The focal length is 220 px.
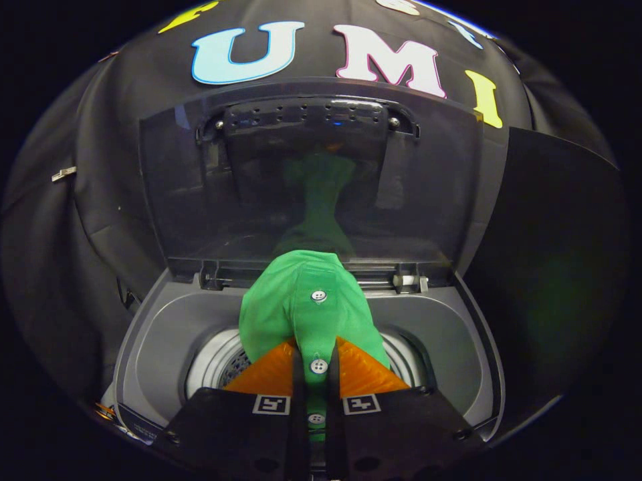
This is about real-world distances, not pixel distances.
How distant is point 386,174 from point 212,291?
0.729ft

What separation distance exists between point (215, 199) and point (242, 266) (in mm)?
88

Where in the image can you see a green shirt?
(303, 304)

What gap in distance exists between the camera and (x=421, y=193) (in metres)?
0.20

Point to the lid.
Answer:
(420,194)

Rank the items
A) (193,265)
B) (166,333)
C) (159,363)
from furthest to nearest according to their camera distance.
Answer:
(193,265) → (166,333) → (159,363)

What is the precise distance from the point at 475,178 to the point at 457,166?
0.097 feet

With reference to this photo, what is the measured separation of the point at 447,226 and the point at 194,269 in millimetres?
293

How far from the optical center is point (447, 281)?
0.750 ft

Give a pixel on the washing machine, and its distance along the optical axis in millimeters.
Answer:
(420, 334), 209 millimeters

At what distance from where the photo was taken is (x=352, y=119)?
6.13 inches

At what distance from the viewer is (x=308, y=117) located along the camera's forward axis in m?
0.15

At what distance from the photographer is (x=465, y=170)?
0.18 m

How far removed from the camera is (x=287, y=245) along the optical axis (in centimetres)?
22.0

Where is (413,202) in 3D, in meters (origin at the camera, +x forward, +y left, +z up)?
(0.200, -0.091, 0.044)

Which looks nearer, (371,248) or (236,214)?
(236,214)

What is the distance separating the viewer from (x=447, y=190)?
193 millimetres

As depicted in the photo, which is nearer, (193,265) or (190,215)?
(190,215)

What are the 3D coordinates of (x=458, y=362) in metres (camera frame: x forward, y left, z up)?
(0.150, -0.137, -0.135)

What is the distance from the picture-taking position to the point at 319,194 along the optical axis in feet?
0.64
